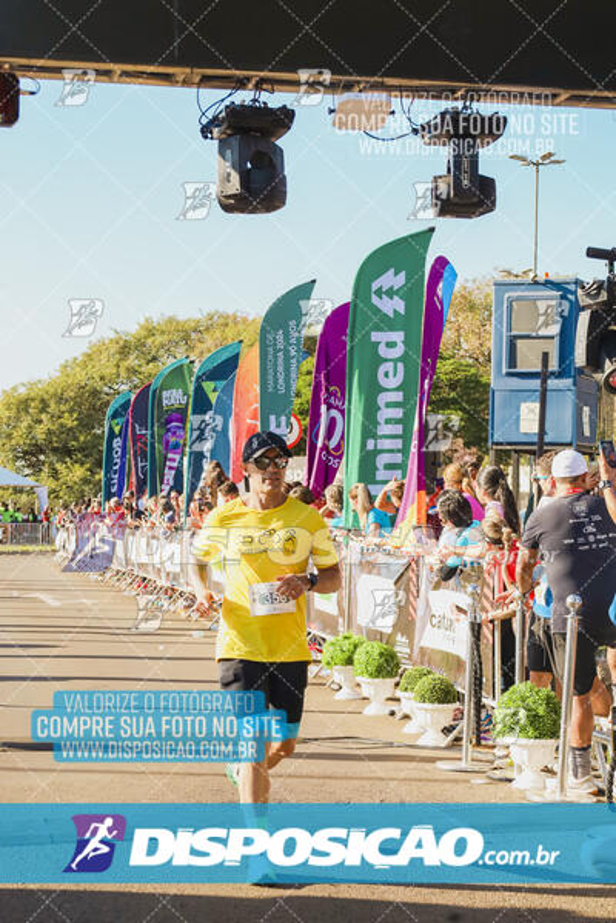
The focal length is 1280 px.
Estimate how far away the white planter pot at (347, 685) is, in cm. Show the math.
Edge pixels: (346, 666), (346, 701)
Physical size ≈ 30.9 cm
Size in pixels = 701 - 666 = 35 px
Depth = focal length × physical size / size in pixels = 1280 × 30.9 / 35 = 1130.1 cm
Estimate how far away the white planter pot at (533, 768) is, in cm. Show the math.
Edge pixels: (532, 739), (532, 791)
Physical size ≈ 30.8 cm
Size in pixels = 791 - 739 = 52 px
Depth = focal length × physical size / size in pixels = 1280 × 30.8 / 52 = 758.2 cm
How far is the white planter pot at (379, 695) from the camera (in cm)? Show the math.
Edge pixels: (376, 678), (376, 716)
Physical size ≈ 31.4 cm
Size in pixels = 716 - 678 = 38 px
Depth = focal length × physical size / size in pixels = 1280 × 31.4 / 38 = 1057.7 cm
